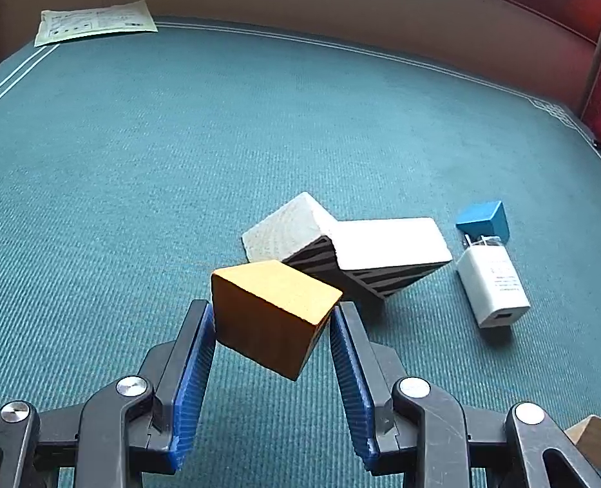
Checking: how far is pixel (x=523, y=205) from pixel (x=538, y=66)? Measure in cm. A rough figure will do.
41 cm.
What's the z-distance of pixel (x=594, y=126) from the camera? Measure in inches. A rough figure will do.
19 in.
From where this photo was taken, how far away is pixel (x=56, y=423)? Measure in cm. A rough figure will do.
7 cm.
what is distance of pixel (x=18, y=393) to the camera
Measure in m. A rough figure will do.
0.12 m.
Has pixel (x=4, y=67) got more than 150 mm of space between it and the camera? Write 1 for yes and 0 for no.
1
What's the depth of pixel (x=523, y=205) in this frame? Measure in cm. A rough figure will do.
29 cm.
